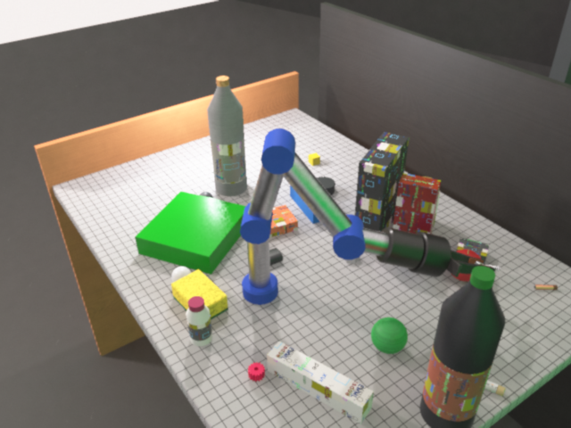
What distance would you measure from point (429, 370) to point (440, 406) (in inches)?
2.27

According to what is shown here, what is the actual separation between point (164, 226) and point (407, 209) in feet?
1.809

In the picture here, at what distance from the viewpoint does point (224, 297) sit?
3.602ft

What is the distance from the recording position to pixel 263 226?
1018 millimetres

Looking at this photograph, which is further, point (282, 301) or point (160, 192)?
point (160, 192)

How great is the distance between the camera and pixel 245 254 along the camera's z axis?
1266mm

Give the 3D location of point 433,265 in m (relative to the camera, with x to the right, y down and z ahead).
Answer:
(0.269, 0.094, 1.013)

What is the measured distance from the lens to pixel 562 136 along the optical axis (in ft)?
4.111

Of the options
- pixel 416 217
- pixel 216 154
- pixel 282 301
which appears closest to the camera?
pixel 282 301

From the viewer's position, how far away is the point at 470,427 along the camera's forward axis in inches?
35.47

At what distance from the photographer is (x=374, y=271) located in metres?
1.215

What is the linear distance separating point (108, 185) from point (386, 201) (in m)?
0.767

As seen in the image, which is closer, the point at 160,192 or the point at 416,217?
the point at 416,217

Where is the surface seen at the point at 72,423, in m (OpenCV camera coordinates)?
(-0.665, 0.656, 1.705)

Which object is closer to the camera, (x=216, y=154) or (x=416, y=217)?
(x=416, y=217)

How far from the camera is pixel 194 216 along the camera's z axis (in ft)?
4.267

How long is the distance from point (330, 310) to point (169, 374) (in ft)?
3.100

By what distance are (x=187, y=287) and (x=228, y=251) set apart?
17.9cm

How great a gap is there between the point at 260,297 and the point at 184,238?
24.0cm

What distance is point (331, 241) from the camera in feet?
4.274

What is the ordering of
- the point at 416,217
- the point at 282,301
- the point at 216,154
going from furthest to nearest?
the point at 216,154 → the point at 416,217 → the point at 282,301

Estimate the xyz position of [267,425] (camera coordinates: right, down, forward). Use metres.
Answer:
(-0.030, 0.350, 0.910)

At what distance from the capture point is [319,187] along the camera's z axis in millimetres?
963
